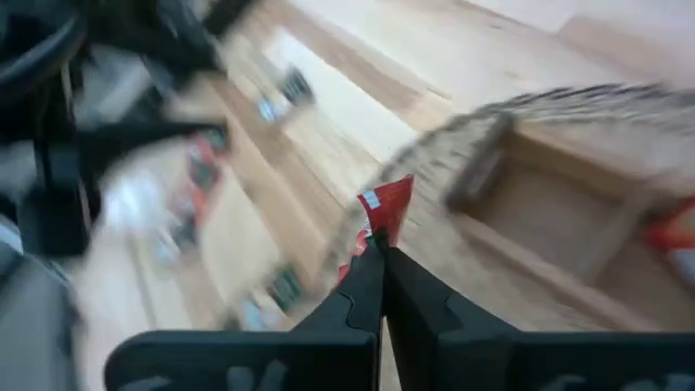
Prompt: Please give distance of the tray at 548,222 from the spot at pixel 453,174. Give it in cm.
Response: about 8.0 centimetres

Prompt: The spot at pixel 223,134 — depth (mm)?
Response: about 466 millimetres

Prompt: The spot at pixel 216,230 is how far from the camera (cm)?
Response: about 40.8 centimetres

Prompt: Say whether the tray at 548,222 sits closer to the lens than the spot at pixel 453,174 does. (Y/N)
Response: Y

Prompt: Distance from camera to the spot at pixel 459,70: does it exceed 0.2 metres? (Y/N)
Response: Y

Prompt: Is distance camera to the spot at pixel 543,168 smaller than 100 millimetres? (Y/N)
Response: N

